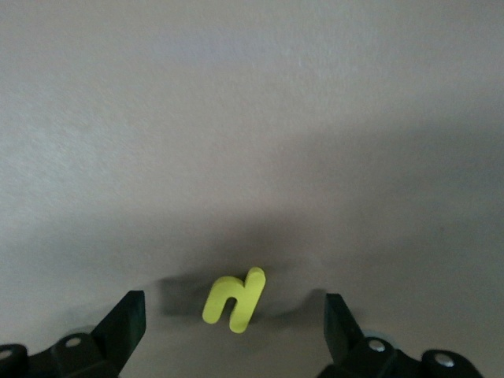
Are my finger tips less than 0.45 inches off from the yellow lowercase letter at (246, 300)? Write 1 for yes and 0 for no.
0
